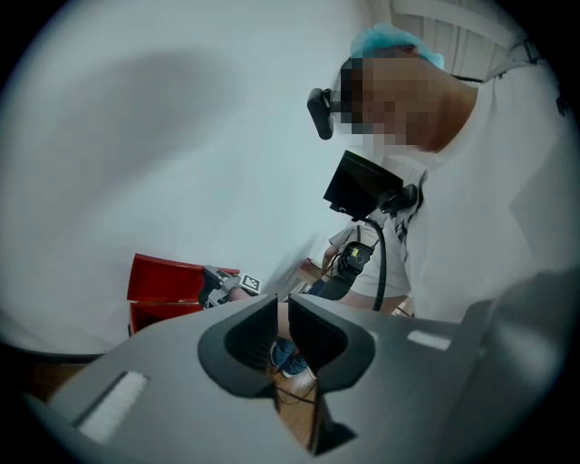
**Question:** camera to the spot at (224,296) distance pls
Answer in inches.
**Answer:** It's roughly 11.0 inches from the lens.

